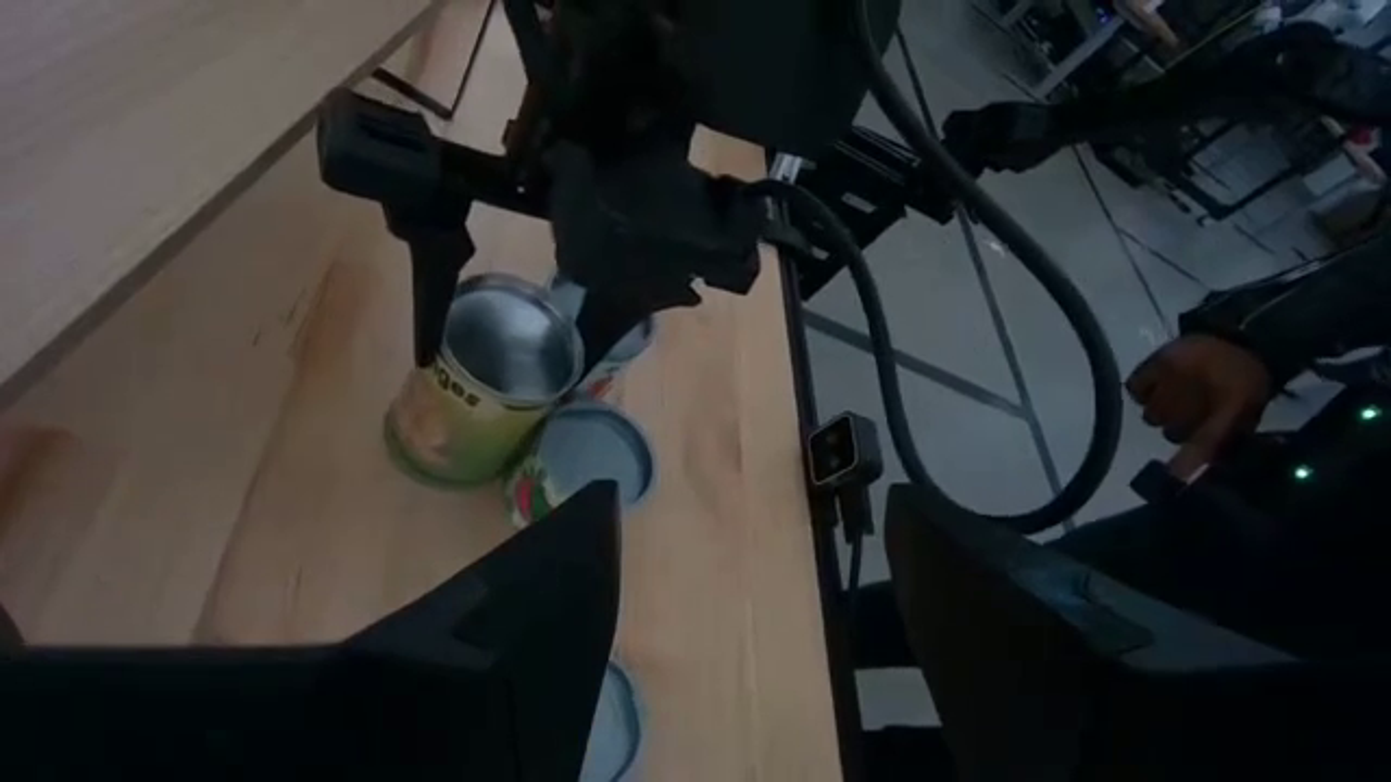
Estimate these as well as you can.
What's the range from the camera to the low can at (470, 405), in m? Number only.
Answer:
0.306
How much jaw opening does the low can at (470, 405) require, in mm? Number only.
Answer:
52
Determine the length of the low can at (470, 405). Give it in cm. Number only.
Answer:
11.5
